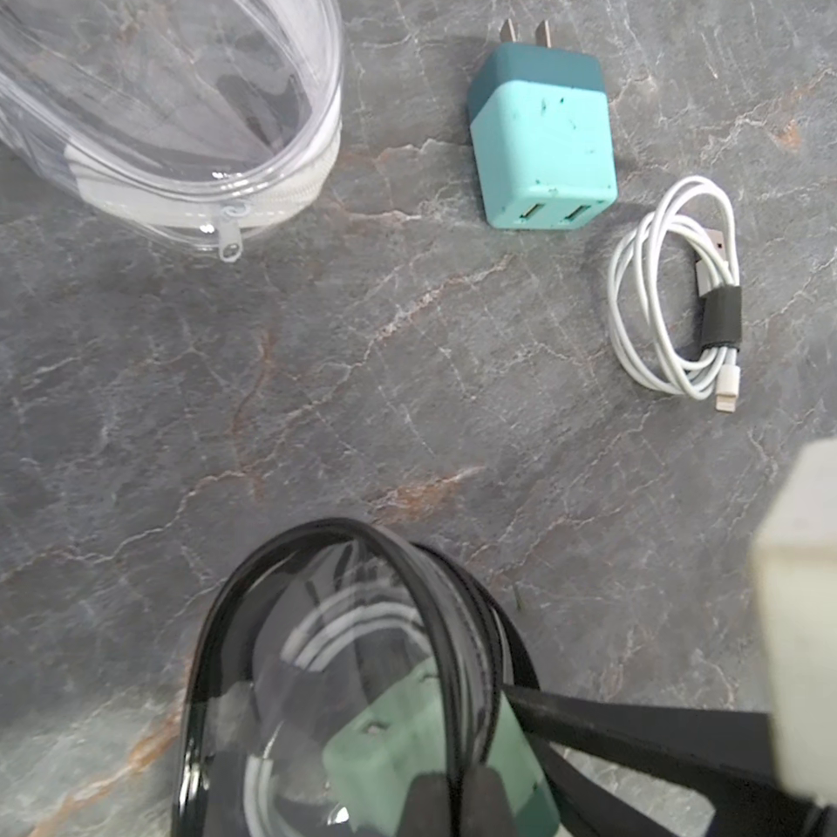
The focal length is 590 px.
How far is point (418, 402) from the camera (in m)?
0.19
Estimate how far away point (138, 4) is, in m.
0.16
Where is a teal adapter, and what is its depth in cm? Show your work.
Position in the image: (540, 124)
Opposite edges: (471, 131), (609, 117)
Apparent size = sqrt((609 - 471)^2 + (131 - 117)^2) = 139 px
True size: about 4.4 cm
Distance = focal length * true size / apparent size = 590 * 4.4 / 139 = 18.7 cm
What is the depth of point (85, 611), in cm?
14.6
